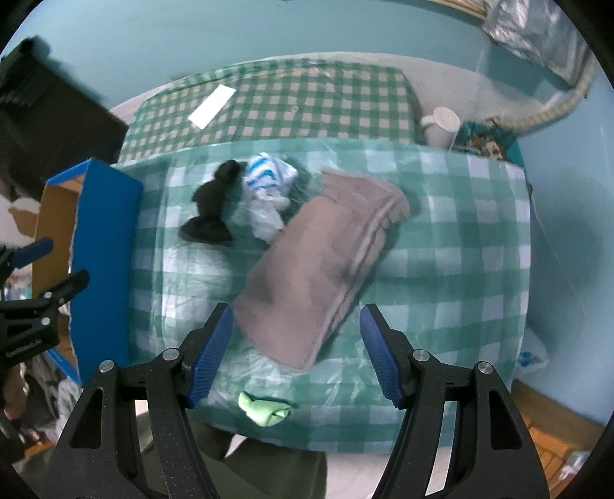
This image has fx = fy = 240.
Estimate the camera's range to the spot at x=447, y=73. Tell me briefly.
55.3 cm from the camera.
How far is the spot at x=497, y=260 from where the picture was taken? Answer in a sentence.
It's about 20.9 cm away.
Find the distance between the spot at x=466, y=278 and the camera. Tell me briefly.
Maybe 21.6 cm.
The spot at x=456, y=225 — depth? Tell me briefly.
Roughly 22.6 cm from the viewpoint.
Give the depth of the spot at x=325, y=340 relative to the camera. Tell me briefly.
Roughly 21.6 cm from the viewpoint.
Which is closer to the camera if you compare the spot at x=195, y=92 and the spot at x=398, y=313? Answer in a sentence.
The spot at x=398, y=313 is nearer.
